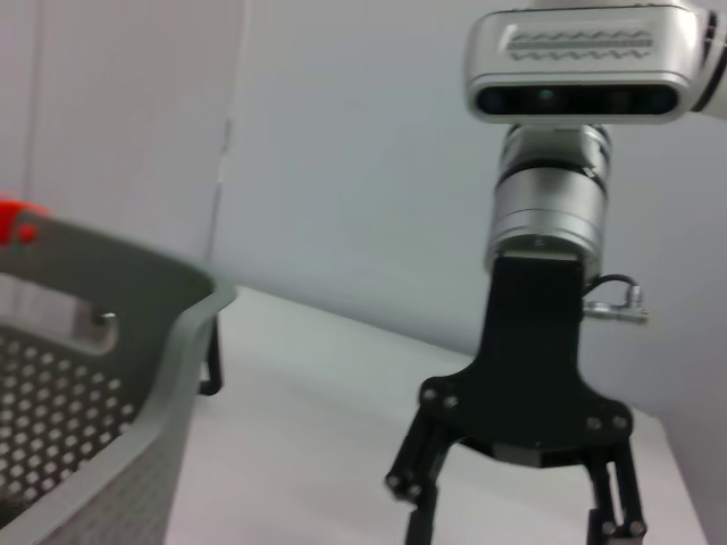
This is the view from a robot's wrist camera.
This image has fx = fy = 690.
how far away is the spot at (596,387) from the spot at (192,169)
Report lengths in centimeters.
Around 56.5 cm
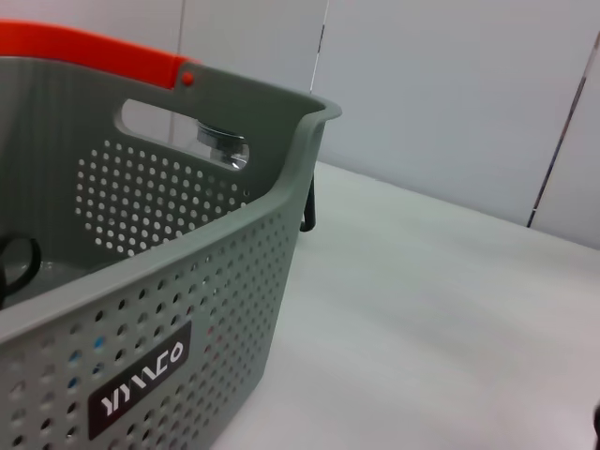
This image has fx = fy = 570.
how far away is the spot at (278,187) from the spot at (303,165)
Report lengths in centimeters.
Around 2.0 cm
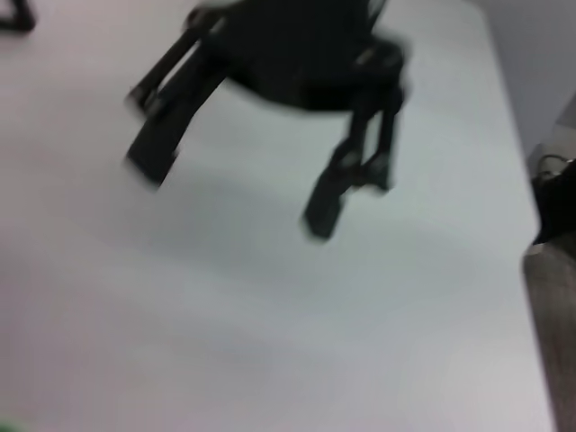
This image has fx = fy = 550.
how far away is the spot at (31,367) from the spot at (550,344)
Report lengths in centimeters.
Around 133.0 cm
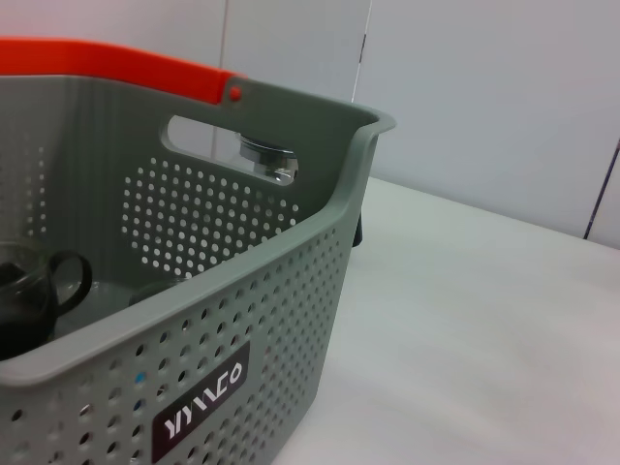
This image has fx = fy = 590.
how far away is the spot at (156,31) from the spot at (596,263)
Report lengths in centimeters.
Around 56.7 cm
